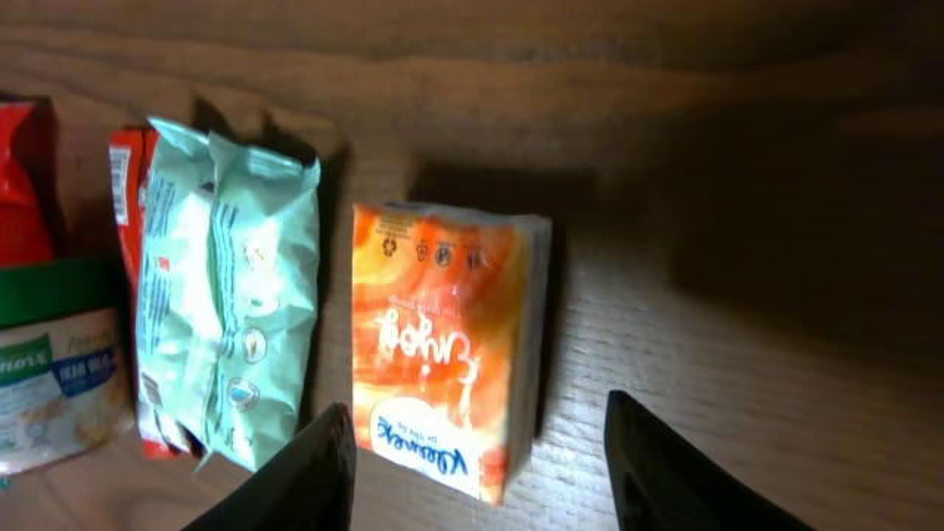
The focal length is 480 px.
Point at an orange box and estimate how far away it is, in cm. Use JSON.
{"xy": [450, 263], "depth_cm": 11.3}
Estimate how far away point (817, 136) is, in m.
0.103
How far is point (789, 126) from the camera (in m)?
0.104
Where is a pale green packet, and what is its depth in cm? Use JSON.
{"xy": [227, 314], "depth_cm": 17.2}
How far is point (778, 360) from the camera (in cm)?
11.3
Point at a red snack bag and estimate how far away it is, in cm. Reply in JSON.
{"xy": [24, 242], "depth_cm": 24.0}
